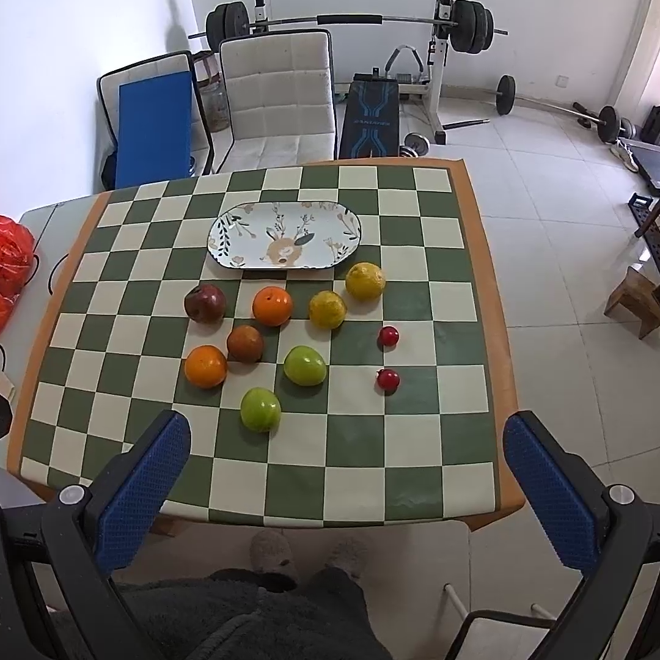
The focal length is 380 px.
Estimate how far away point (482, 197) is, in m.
1.753
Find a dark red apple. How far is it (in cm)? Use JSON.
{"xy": [204, 302], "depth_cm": 54.7}
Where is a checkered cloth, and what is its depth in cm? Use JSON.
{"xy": [354, 454], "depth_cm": 48.6}
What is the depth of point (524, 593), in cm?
85.2
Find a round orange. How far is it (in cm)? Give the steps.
Pixel: (272, 305)
Endpoints: (252, 306), (292, 306)
Apparent span = 292 − 252 = 40 px
Real span ≈ 6.2 cm
Depth = focal length × real span / apparent span = 380 × 6.2 / 40 = 58.9 cm
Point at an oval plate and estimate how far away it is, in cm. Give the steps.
Pixel: (258, 236)
Endpoints: (209, 235), (360, 235)
Apparent span = 360 − 209 = 151 px
Real span ≈ 27.8 cm
Depth = focal length × real span / apparent span = 380 × 27.8 / 151 = 70.0 cm
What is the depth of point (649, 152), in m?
1.994
